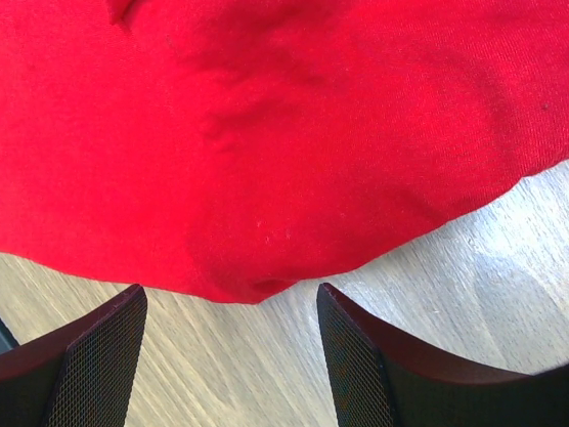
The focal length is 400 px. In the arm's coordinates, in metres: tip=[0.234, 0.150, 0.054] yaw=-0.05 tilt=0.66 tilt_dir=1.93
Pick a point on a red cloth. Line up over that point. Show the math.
Red cloth: pixel (218, 145)
Where the gripper would land: (246, 272)
Error right in the picture ≈ -0.017 m
Error up in the picture ≈ 0.051 m
Picture right, in the arm's axes = (cos(yaw), sin(yaw)) = (cos(-0.05), sin(-0.05)) = (0.999, -0.050)
Picture up, in the arm's axes = (-sin(yaw), cos(yaw)) = (0.050, 0.999)
Move = error right × picture right + error up × picture up = -0.017 × (0.999, -0.050) + 0.051 × (0.050, 0.999) = (-0.014, 0.052) m
New position = tip + move = (0.234, 0.150) + (-0.014, 0.052) = (0.220, 0.202) m
Length of the move = √((-0.014)² + 0.052²) = 0.054 m
Lined up to begin with (within 0.02 m)? 0.054 ≥ 0.02, so no
